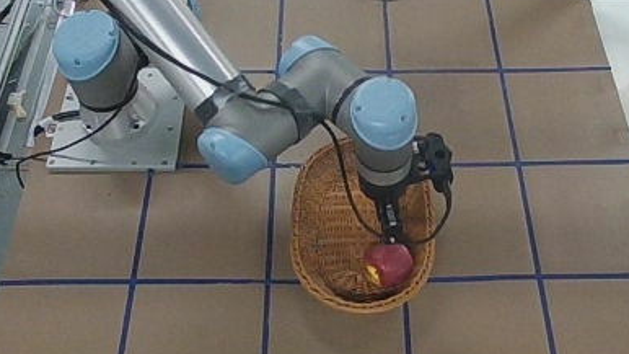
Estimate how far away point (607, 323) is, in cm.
101.9
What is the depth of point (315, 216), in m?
1.09
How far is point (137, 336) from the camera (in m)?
1.01
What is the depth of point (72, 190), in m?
1.16
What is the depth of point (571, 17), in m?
1.38
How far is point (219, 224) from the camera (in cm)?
111.8
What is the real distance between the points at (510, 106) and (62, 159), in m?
0.91
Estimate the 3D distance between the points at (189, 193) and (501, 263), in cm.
59.7
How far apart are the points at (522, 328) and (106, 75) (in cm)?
84.0
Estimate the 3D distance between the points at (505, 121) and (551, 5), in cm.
36.6
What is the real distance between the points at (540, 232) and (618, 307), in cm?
18.2
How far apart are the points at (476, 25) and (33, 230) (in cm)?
102.4
